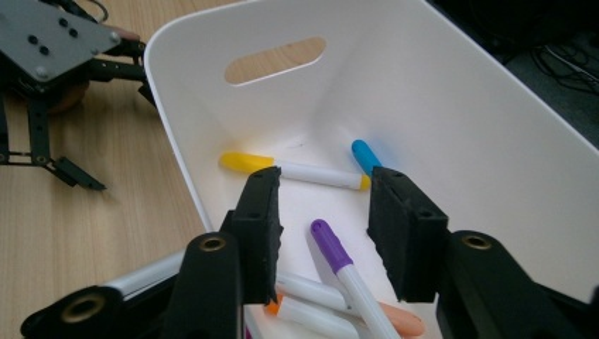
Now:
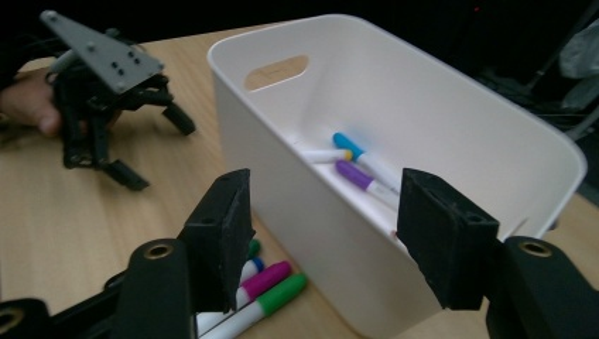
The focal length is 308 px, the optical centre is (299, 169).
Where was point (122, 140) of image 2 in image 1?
[92, 118]
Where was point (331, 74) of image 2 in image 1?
[357, 63]
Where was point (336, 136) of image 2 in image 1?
[356, 144]
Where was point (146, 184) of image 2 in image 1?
[102, 187]
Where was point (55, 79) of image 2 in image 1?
out of view
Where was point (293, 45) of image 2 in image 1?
[301, 24]
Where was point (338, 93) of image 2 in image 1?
[364, 90]
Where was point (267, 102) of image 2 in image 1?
[262, 97]
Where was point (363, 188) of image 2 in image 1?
hidden
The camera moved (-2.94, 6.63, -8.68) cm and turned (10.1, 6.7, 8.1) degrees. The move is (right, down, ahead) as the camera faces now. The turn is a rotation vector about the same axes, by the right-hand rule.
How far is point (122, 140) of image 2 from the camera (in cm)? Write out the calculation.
Same point in image 1: (92, 118)
Lens distortion: small
Without the rotation = (92, 118) rotated by (-10.1, -6.7, -8.1) degrees = (35, 205)
Disparity in x = 35 - 122 = -87 px
Pixels from centre = 35 - 299 = -264 px
Depth = (focal length * move right - pixels from centre * move ahead) / disparity = (308 * (-2.94) - (-264) * (-8.68)) / (-87) = (-905.52 - 2291.52) / (-87) = -3197.04 / (-87) = 36.7 cm
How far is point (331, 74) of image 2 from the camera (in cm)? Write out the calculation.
Same point in image 1: (357, 63)
Lens distortion: small
Without the rotation = (357, 63) rotated by (-10.1, -6.7, -8.1) degrees = (308, 117)
Disparity in y = 117 - 74 = 43 px
Pixels from centre = 117 - 169 = -52 px
Depth = (focal length * move down - pixels from centre * move ahead) / disparity = (308 * 6.63 - (-52) * (-8.68)) / 43 = (2042.04 - 451.36) / 43 = 1590.68 / 43 = 37.0 cm
